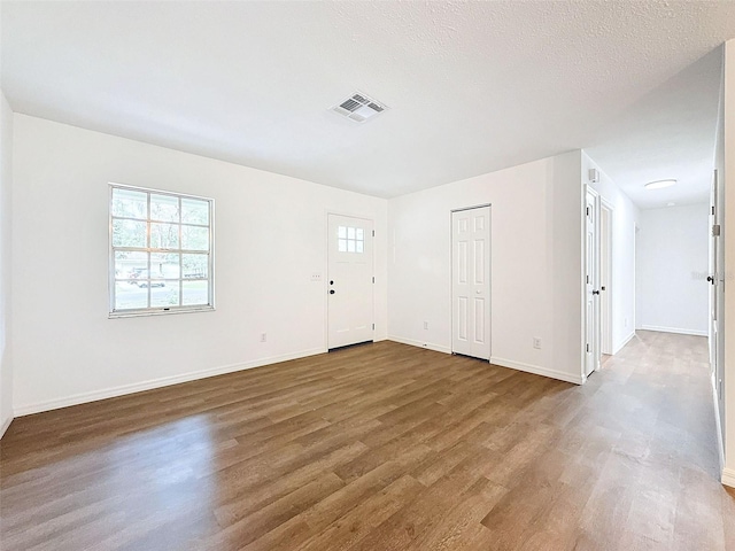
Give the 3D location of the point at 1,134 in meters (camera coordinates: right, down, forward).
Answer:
(-2.74, -1.05, 2.30)

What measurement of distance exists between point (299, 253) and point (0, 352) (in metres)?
2.95

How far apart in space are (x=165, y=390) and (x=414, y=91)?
3675 mm

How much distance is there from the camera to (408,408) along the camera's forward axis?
2.80 m

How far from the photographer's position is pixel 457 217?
4629mm

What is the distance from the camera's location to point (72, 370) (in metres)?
2.86

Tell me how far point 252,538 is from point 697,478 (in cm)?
256

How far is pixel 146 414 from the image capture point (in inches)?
105

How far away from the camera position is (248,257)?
397 cm

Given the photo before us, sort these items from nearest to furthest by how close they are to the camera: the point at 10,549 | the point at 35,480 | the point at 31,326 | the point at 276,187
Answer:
the point at 10,549
the point at 35,480
the point at 31,326
the point at 276,187

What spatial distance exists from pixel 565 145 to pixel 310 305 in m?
3.73

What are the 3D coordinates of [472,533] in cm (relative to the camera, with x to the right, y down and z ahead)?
(50, 122, 145)

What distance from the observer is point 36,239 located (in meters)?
2.70

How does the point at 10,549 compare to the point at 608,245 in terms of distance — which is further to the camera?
the point at 608,245

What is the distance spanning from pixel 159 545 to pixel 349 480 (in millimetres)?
942

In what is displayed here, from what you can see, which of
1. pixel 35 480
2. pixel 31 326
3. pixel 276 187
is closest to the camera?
pixel 35 480

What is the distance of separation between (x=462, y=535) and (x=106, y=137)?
4.26 metres

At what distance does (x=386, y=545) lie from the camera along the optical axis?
1.38 metres

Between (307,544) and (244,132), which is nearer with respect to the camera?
(307,544)

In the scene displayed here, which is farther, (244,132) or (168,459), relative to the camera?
(244,132)

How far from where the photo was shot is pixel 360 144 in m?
3.21

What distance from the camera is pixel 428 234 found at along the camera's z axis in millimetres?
5035

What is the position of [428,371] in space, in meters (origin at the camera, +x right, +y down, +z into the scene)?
(0.77, 1.20, 3.84)
